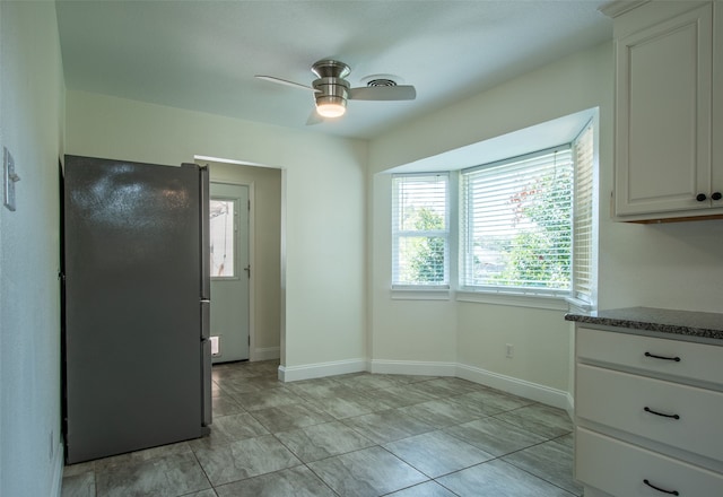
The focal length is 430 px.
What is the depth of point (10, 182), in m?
1.00
